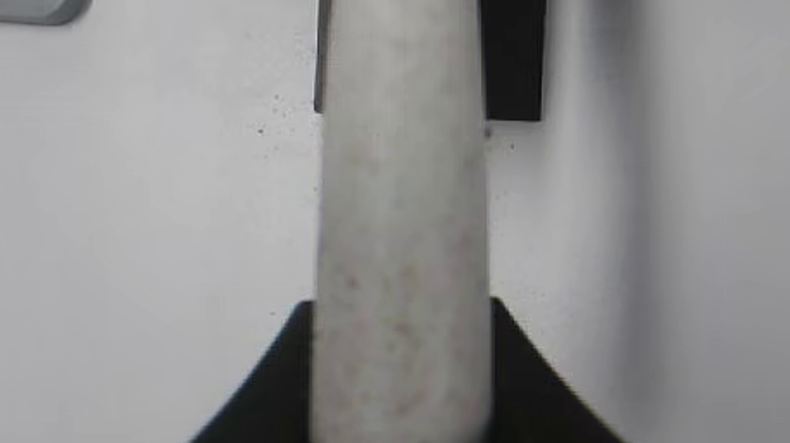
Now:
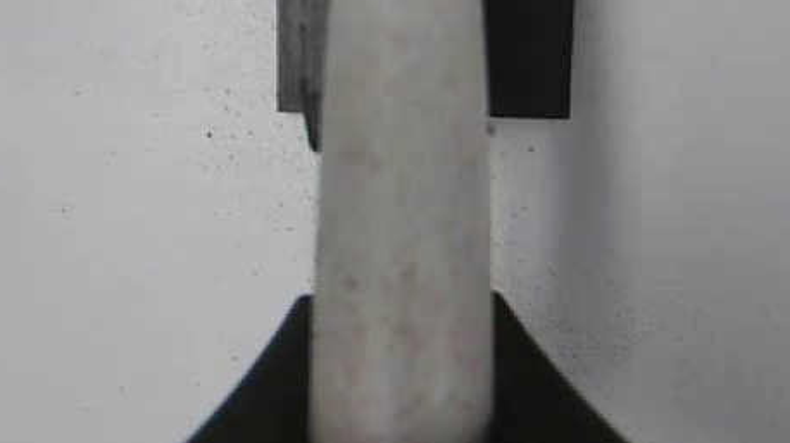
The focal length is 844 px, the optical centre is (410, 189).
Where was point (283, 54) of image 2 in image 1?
[321, 69]
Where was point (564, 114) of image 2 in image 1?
[537, 117]
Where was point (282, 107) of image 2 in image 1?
[317, 110]
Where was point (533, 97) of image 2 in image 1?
[512, 104]
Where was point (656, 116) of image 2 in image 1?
[609, 121]
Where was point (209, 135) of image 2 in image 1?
[261, 131]
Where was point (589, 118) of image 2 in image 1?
[556, 122]
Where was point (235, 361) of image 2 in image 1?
[270, 314]
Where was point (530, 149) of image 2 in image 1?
[511, 146]
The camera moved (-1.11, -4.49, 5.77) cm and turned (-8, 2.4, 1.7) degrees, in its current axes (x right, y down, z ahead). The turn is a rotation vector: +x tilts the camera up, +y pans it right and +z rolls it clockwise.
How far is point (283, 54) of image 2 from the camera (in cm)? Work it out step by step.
Match in image 1: (321, 69)
Lens distortion: small
Without the rotation = (321, 69) rotated by (8, -2.4, -1.7) degrees = (276, -52)
Disparity in y = -52 - 54 = -106 px
Pixels from centre = -52 - 189 = -241 px
Depth = (focal length * move down - pixels from centre * move ahead) / disparity = (844 * (-4.49) - (-241) * 5.77) / (-106) = (-3789.56 - (-1390.57)) / (-106) = -2398.99 / (-106) = 22.6 cm
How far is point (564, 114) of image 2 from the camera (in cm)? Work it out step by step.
Match in image 1: (537, 117)
Lens distortion: small
Without the rotation = (537, 117) rotated by (8, -2.4, -1.7) degrees = (499, -7)
Disparity in y = -7 - 114 = -121 px
Pixels from centre = -7 - 189 = -196 px
Depth = (focal length * move down - pixels from centre * move ahead) / disparity = (844 * (-4.49) - (-196) * 5.77) / (-121) = (-3789.56 - (-1130.92)) / (-121) = -2658.64 / (-121) = 22.0 cm
